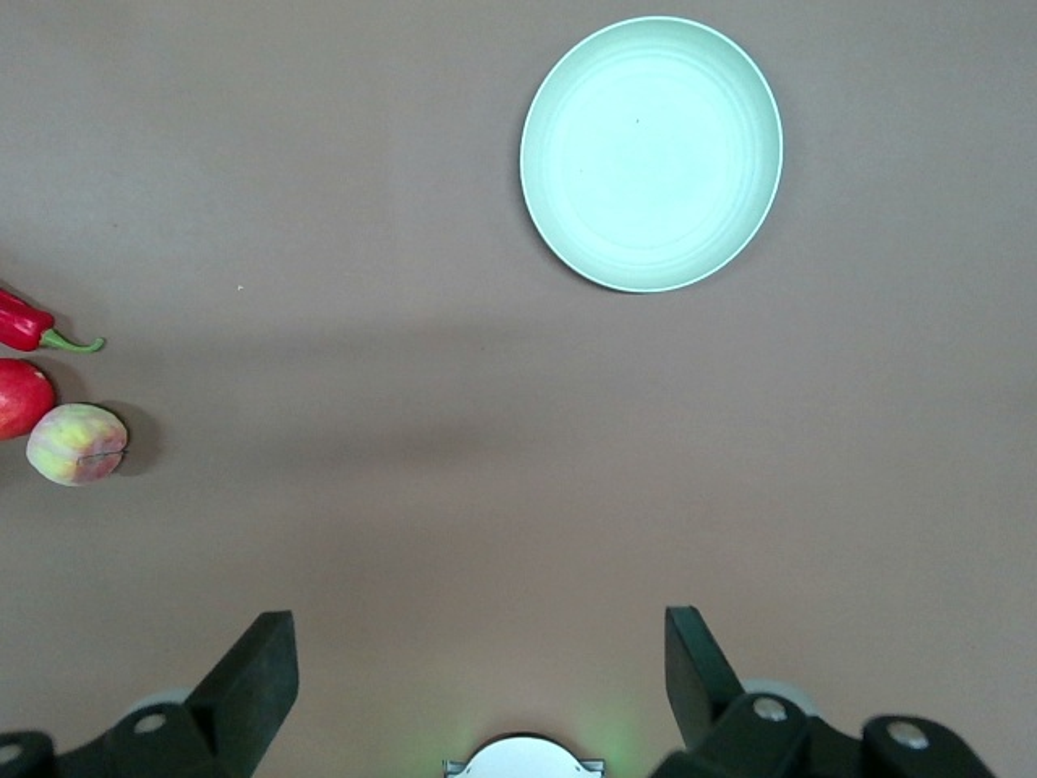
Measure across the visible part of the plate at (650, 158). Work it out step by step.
Real size ≈ 22.4 cm
Edges: (520, 153), (781, 153)
Size in the image = 781 - 520 = 261 px
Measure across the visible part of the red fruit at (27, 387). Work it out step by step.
Real size ≈ 6.8 cm
Edges: (27, 362), (27, 433)
Size in the image = 433 - 362 = 71 px
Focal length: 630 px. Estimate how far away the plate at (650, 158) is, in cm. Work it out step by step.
Depth = focal length × real size / size in the image = 630 × 22.4 / 261 = 54.1 cm
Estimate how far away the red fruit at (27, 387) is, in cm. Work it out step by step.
Depth = focal length × real size / size in the image = 630 × 6.8 / 71 = 60.3 cm
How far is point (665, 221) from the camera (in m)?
0.567
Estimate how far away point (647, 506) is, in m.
0.638
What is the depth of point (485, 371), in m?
0.609
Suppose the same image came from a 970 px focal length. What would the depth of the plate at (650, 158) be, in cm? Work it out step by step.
Depth = focal length × real size / size in the image = 970 × 22.4 / 261 = 83.2 cm
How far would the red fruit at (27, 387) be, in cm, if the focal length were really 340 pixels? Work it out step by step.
Depth = focal length × real size / size in the image = 340 × 6.8 / 71 = 32.6 cm
